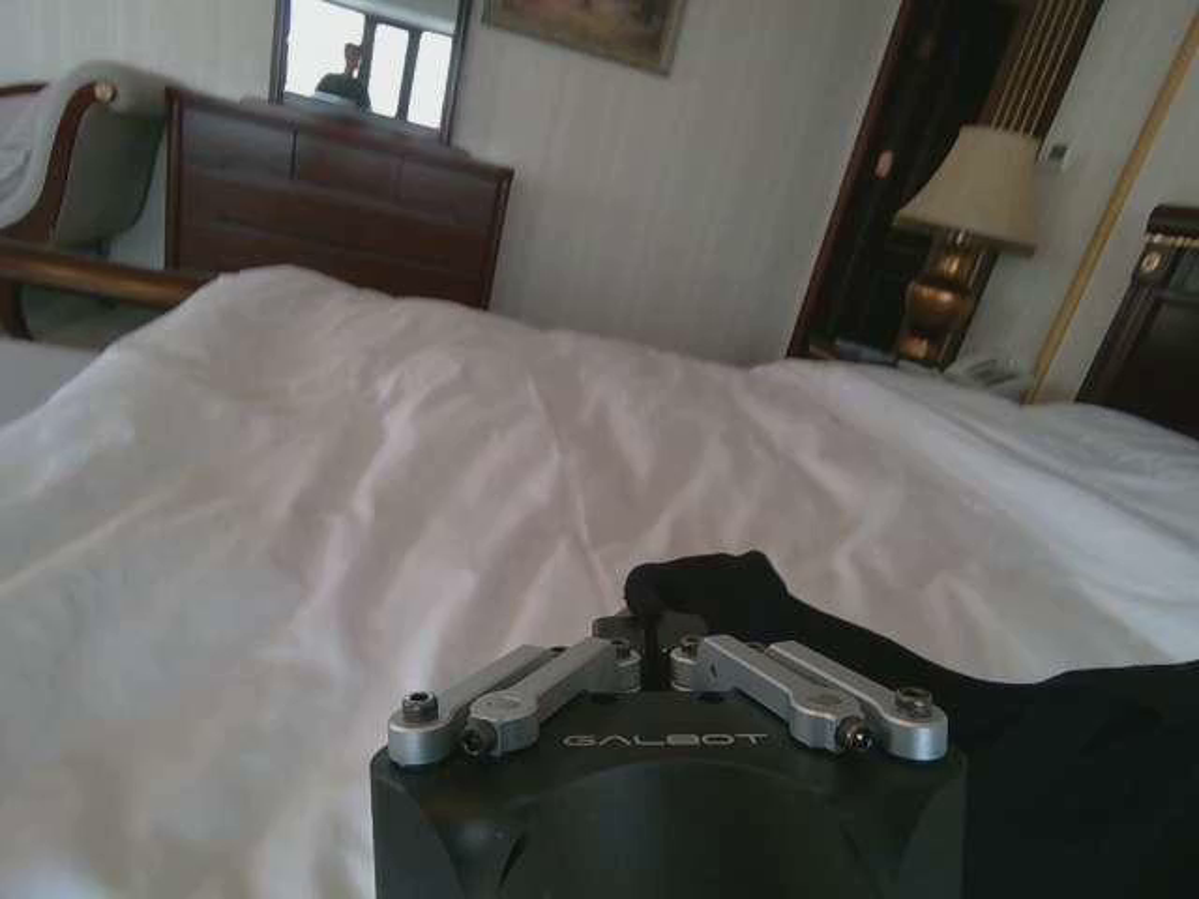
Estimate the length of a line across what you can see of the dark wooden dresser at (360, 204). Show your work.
Physical size: about 111.9 cm
Edge pixels: (168, 178), (501, 224)
Apparent size = sqrt((501 - 168)^2 + (224 - 178)^2) = 336 px
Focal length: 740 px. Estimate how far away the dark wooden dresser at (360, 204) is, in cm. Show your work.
Depth = focal length * physical size / apparent size = 740 * 111.9 / 336 = 246.4 cm
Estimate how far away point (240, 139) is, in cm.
246.6
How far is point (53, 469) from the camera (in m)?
0.52
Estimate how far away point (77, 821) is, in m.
0.30
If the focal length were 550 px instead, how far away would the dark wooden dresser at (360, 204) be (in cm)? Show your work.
Depth = focal length * physical size / apparent size = 550 * 111.9 / 336 = 183.2 cm
